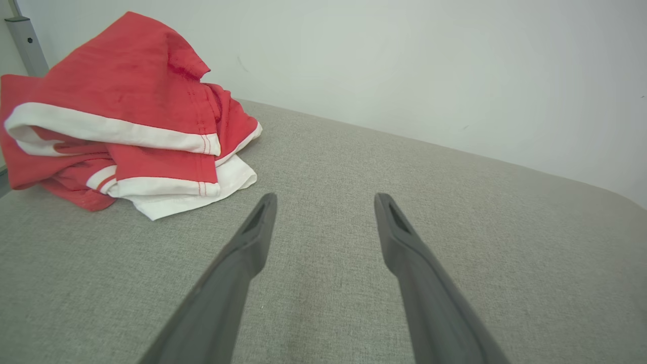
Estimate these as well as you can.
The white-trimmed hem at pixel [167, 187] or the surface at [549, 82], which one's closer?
It's the white-trimmed hem at pixel [167, 187].

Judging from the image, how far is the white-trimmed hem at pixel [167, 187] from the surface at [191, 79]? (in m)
Straight line: 0.142 metres.

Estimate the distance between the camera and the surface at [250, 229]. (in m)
Depth: 0.085 metres.

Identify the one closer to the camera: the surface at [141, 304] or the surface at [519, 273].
The surface at [141, 304].

